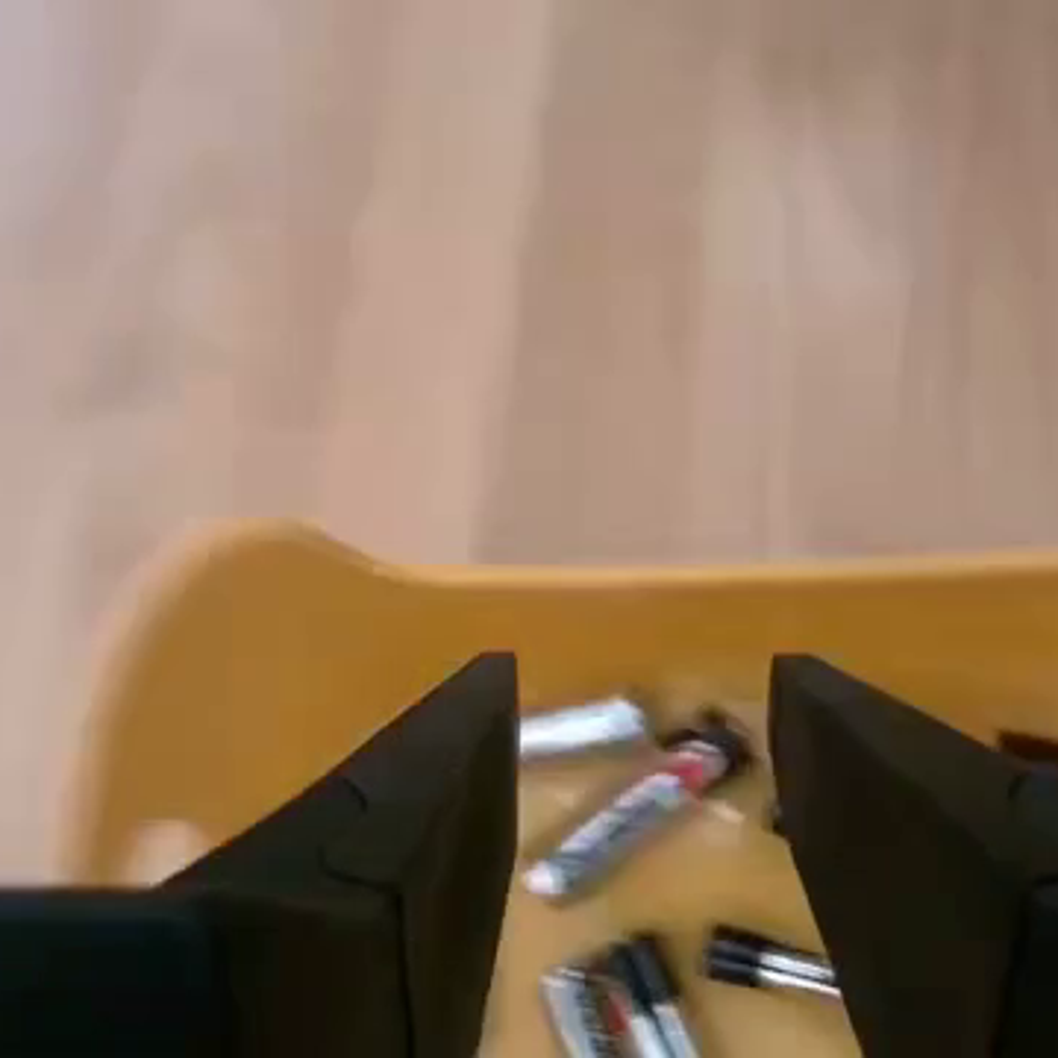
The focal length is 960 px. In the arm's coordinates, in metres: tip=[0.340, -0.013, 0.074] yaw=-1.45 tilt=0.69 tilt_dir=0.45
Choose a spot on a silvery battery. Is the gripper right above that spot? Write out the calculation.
Silvery battery: pixel (598, 724)
Spot straight below the gripper: (734, 758)
Offset right in the image: about -0.026 m
Offset up in the image: about 0.007 m
Image right, in the arm's axes = (cos(yaw), sin(yaw)) = (cos(-1.45), sin(-1.45)) = (0.121, -0.993)
Image up, in the arm's axes = (-sin(yaw), cos(yaw)) = (0.993, 0.121)
Move = offset right * image right + offset up * image up = -0.026 * (0.121, -0.993) + 0.007 * (0.993, 0.121) = (0.004, 0.027) m
New position = tip + move = (0.340, -0.013) + (0.004, 0.027) = (0.344, 0.014) m
Length of the move = sqrt(0.004^2 + 0.027^2) = 0.027 m
Lined up (within 0.02 m)? 0.027 >= 0.02, so no
